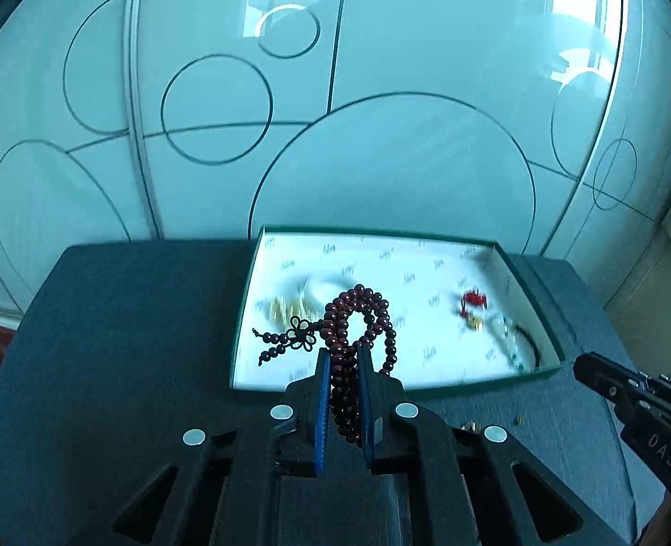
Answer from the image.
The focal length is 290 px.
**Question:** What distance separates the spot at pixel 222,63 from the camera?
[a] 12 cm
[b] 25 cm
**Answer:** [b]

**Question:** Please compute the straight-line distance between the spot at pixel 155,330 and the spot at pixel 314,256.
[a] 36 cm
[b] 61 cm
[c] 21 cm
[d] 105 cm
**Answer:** [c]

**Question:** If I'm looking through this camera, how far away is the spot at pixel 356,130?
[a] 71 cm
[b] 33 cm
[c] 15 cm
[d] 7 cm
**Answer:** [b]

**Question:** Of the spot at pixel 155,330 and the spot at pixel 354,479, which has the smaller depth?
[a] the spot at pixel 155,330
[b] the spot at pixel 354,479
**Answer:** [b]

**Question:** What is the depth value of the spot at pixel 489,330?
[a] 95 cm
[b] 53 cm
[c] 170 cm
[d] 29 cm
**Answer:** [d]

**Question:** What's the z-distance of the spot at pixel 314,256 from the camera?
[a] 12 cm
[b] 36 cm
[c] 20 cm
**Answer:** [b]

